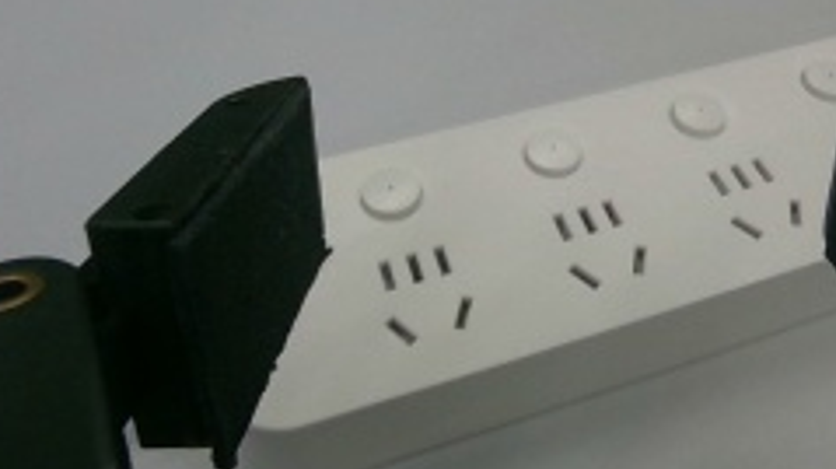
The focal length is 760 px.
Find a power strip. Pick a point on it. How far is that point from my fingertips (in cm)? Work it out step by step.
Where the fingertips would meet: at (589, 174), depth ≈ 11.2 cm
Power strip: at (575, 239), depth ≈ 17.9 cm
Ahead = object depth - fingertip depth = 17.9 - 11.2 = 6.7 cm
Right of the fingertips ≈ 0.3 cm
Down from the fingertips ≈ 1.6 cm
Straight-line distance = √(ahead² + right² + down²) = √(6.7² + 0.3² + 1.6²) = 6.9 cm
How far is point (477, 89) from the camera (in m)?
0.256
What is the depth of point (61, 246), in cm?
21.0
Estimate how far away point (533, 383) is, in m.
0.169
